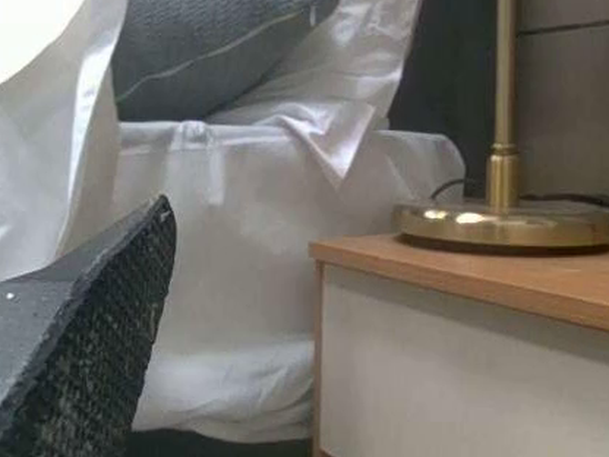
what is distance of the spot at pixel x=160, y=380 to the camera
25.6 in
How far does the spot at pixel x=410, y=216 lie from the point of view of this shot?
25.4 in
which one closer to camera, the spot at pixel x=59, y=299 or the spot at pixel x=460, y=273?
The spot at pixel x=59, y=299
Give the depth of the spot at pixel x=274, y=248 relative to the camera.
27.2 in
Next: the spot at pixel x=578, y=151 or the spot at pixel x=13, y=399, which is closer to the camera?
The spot at pixel x=13, y=399
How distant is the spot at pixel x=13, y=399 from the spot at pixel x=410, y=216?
22.4 in
